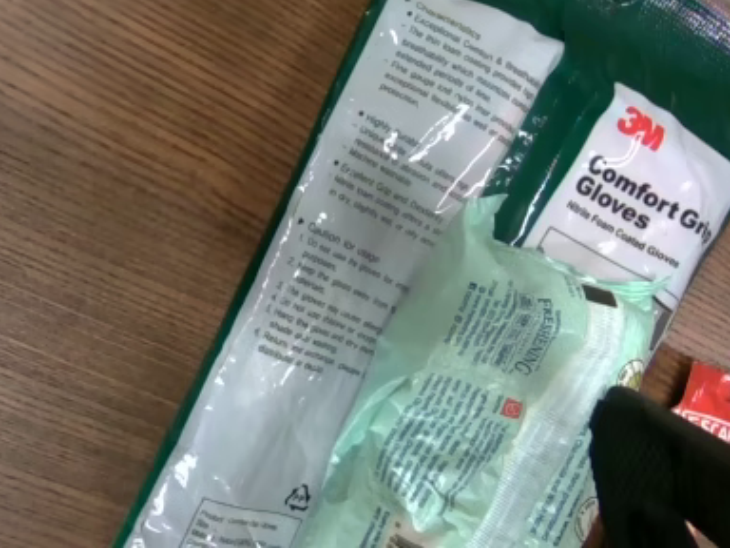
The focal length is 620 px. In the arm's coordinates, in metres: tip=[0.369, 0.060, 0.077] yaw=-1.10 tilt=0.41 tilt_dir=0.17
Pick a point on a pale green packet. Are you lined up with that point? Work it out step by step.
Pale green packet: pixel (514, 337)
Going straight down, the gripper lands at: (237, 302)
Offset right in the picture ≈ 0.065 m
Offset up in the picture ≈ -0.002 m
Picture right, in the arm's axes = (cos(yaw), sin(yaw)) = (cos(-1.10), sin(-1.10)) = (0.454, -0.891)
Picture up, in the arm's axes = (-sin(yaw), cos(yaw)) = (0.891, 0.454)
Move = offset right * picture right + offset up * picture up = 0.065 * (0.454, -0.891) + (-0.002) * (0.891, 0.454) = (0.028, -0.059) m
Goal = tip + move = (0.369, 0.060) + (0.028, -0.059) = (0.397, 0.001) m
Distance to move = sqrt(0.028^2 + (-0.059)^2) = 0.065 m
Lined up (within 0.02 m)? 0.065 >= 0.02, so no
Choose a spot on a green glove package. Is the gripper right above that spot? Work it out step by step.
Green glove package: pixel (565, 80)
Going straight down, the gripper lands at: (237, 302)
Offset right in the picture ≈ 0.095 m
Offset up in the picture ≈ 0.066 m
Picture right, in the arm's axes = (cos(yaw), sin(yaw)) = (cos(-1.10), sin(-1.10)) = (0.454, -0.891)
Picture up, in the arm's axes = (-sin(yaw), cos(yaw)) = (0.891, 0.454)
Move = offset right * picture right + offset up * picture up = 0.095 * (0.454, -0.891) + 0.066 * (0.891, 0.454) = (0.102, -0.055) m
Goal = tip + move = (0.369, 0.060) + (0.102, -0.055) = (0.471, 0.005) m
Distance to move = sqrt(0.102^2 + (-0.055)^2) = 0.116 m
Lined up (within 0.02 m)? 0.116 >= 0.02, so no
